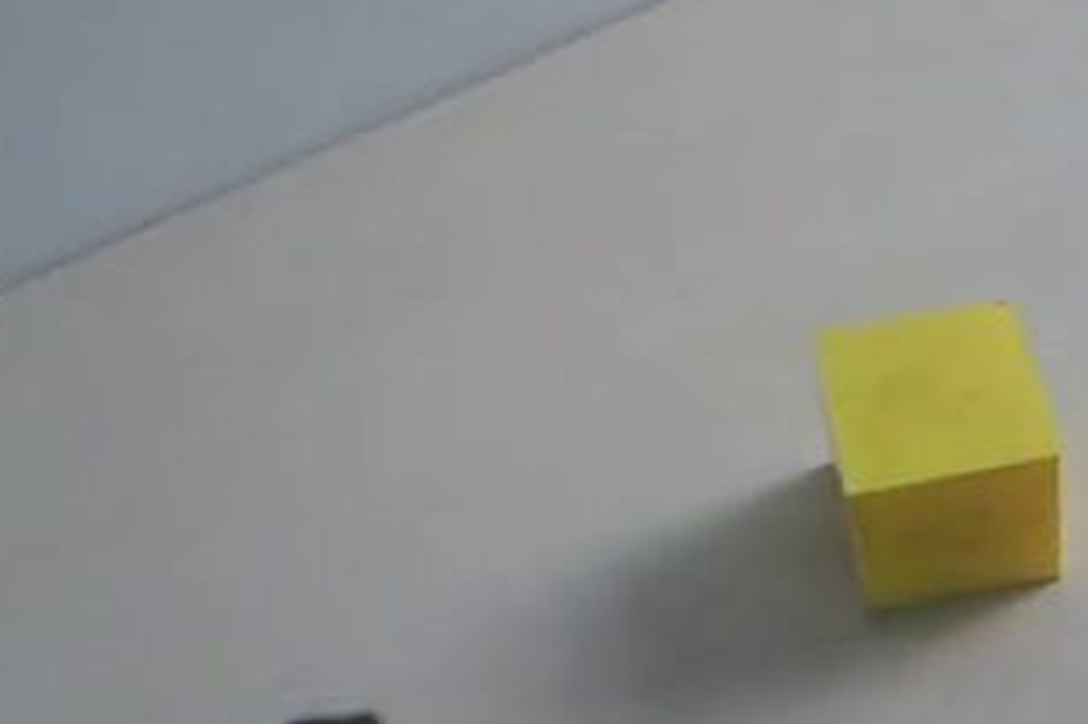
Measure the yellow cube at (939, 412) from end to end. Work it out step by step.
True size ≈ 8.1 cm
Edge pixels: (923, 317), (970, 589)
Size in pixels = √((970 − 923)² + (589 − 317)²) = 276 px
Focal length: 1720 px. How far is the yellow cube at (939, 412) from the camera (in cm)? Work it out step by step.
Distance = focal length × true size ÷ size in pixels = 1720 × 8.1 ÷ 276 = 50.5 cm
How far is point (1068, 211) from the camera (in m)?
0.608
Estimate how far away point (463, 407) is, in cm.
58.5
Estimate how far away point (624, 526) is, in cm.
54.4
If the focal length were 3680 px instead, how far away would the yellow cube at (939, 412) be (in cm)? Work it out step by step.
Distance = focal length × true size ÷ size in pixels = 3680 × 8.1 ÷ 276 = 108.0 cm
